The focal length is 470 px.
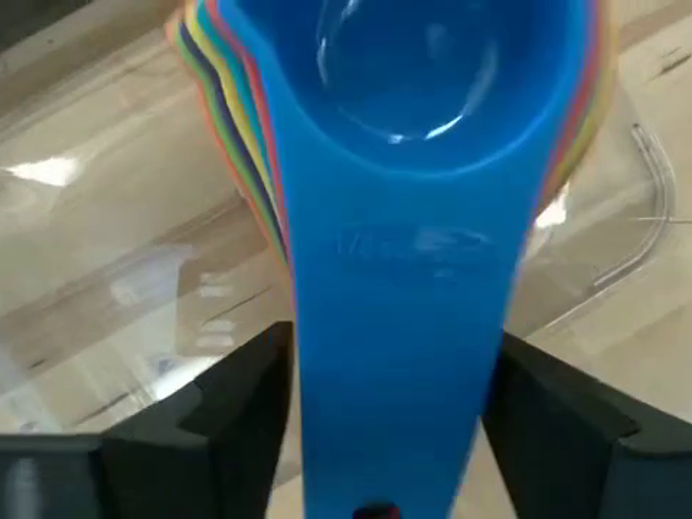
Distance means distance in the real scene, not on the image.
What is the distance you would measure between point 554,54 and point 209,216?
113 millimetres

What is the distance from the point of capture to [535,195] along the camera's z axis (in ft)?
0.24

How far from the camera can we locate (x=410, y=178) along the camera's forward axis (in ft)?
0.23

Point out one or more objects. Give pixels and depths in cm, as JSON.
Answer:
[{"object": "blue cup", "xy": [414, 87], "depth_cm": 7.6}]

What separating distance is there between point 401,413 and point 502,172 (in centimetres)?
4.9

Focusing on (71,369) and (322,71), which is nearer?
(322,71)

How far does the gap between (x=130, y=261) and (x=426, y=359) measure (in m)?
0.11

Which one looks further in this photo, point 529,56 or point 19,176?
point 19,176

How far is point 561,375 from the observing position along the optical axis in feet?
0.26

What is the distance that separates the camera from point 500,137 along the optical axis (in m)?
0.07

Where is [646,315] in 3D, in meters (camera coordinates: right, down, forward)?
(0.105, 0.019, 0.161)

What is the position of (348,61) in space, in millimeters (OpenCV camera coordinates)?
(0, -32, 75)

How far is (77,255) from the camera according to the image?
15.0 centimetres

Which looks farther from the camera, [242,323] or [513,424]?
[242,323]

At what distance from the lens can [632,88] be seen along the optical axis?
156 mm

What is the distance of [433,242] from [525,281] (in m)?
0.10

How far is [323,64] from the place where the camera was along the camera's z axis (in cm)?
7.4

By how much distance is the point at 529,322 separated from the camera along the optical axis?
159 mm
